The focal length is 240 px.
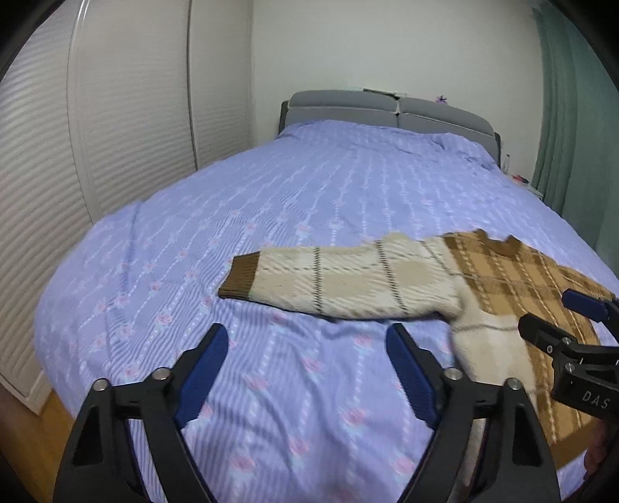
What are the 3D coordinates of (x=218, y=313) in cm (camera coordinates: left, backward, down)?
(10.3, -25.5, 6.0)

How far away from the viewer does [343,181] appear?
0.580m

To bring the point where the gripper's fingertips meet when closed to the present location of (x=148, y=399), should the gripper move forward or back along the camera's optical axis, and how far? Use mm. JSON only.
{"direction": "back", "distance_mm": 78}

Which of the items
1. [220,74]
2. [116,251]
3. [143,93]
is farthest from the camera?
[220,74]

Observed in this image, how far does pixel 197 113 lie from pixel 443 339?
1763 millimetres

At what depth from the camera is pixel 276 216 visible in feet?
1.363

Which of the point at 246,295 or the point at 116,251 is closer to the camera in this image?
the point at 246,295

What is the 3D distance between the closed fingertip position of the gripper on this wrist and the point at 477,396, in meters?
0.096

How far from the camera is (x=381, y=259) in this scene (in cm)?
30.1

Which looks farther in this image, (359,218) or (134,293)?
(359,218)

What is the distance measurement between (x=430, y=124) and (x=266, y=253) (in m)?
1.786

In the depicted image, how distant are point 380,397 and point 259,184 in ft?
1.760

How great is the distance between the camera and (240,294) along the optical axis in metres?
0.271

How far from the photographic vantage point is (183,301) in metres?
0.266

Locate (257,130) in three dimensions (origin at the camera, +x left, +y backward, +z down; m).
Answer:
(0.489, -2.005, -1.268)

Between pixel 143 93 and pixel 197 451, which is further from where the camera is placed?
pixel 143 93

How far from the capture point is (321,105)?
1568 millimetres

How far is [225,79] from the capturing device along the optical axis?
1.373 metres

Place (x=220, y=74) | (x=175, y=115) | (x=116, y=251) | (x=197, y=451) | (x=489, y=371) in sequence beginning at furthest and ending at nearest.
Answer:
(x=220, y=74)
(x=175, y=115)
(x=116, y=251)
(x=489, y=371)
(x=197, y=451)

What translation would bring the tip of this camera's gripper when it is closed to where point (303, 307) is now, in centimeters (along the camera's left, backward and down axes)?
(0.6, -12.4, 1.5)

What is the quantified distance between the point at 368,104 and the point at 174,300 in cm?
187.1

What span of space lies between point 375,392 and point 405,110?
193.9 cm

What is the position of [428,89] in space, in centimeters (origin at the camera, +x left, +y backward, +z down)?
(-102.8, -143.1, -147.8)

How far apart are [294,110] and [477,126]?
1516 mm

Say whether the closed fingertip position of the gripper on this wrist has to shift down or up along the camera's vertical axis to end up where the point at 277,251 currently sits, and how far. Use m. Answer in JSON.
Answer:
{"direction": "up", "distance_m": 0.049}

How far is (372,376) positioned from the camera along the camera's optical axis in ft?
0.652

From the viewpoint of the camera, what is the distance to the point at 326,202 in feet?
1.515
